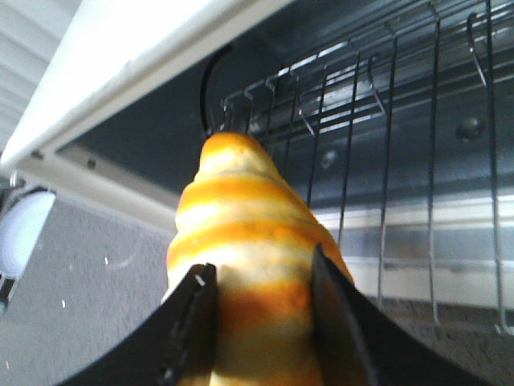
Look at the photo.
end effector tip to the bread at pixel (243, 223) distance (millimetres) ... 24
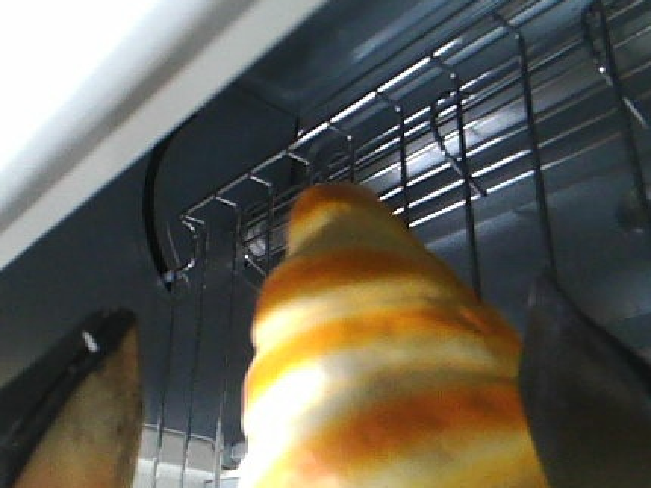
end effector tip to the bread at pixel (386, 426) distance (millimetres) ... 26
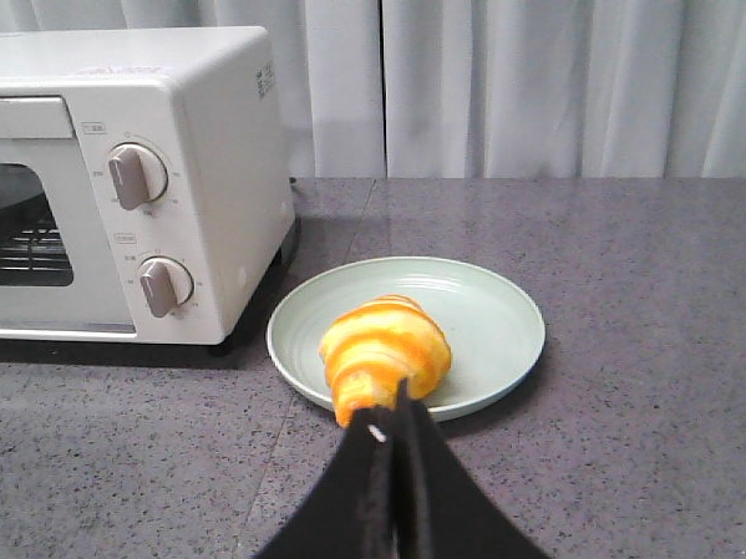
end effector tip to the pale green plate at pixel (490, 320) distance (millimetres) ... 360
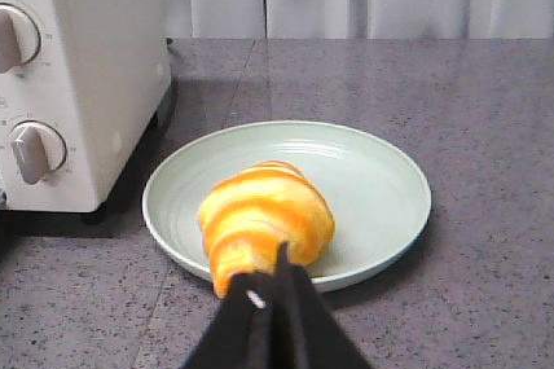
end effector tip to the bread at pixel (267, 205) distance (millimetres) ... 245
